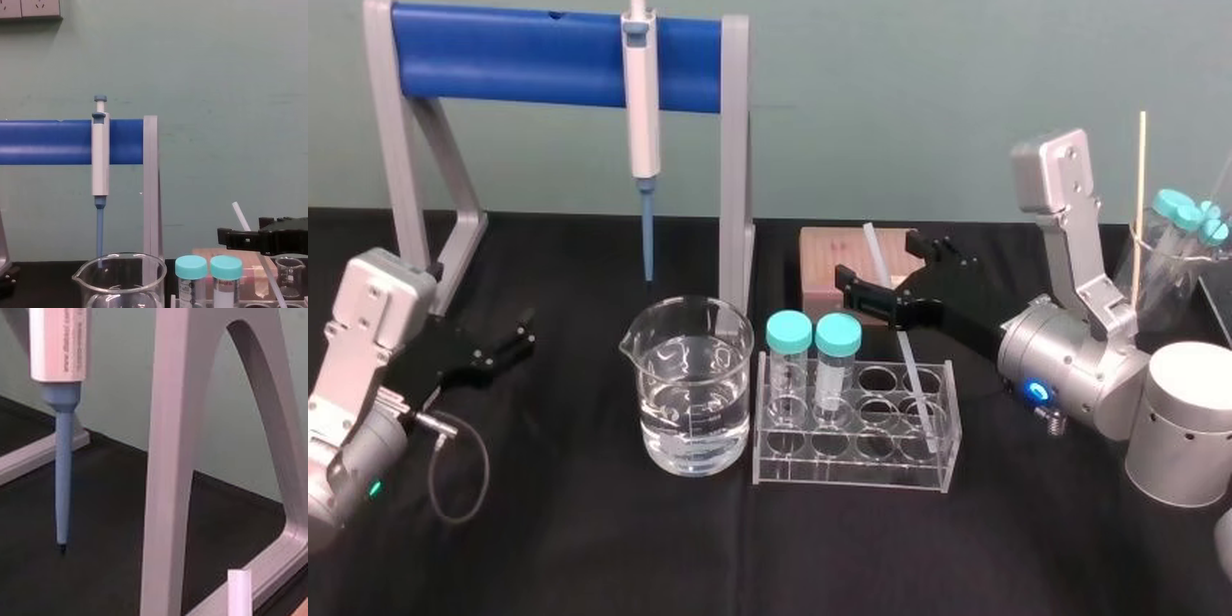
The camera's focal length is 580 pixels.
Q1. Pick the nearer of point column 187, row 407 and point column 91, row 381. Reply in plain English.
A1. Closer: point column 187, row 407

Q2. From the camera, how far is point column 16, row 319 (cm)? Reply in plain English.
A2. It's roughly 52.3 cm from the lens.

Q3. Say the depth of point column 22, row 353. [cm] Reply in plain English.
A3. Maybe 118.6 cm.

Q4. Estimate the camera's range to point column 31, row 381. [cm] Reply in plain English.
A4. Estimated at 121.4 cm.

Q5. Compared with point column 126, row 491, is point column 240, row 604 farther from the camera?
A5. no

